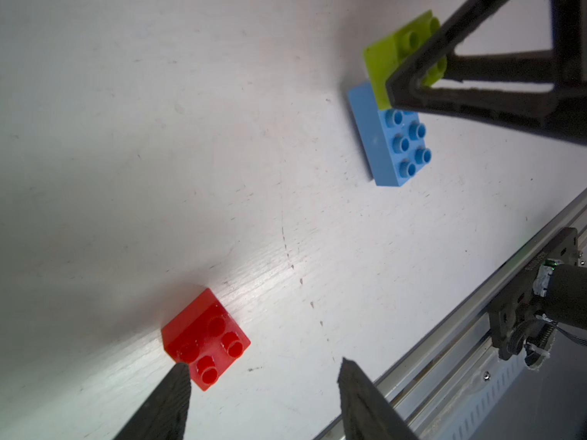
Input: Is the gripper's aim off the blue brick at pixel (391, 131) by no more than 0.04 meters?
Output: no
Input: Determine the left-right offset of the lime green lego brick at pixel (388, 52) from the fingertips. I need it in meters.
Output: 0.061 meters to the right
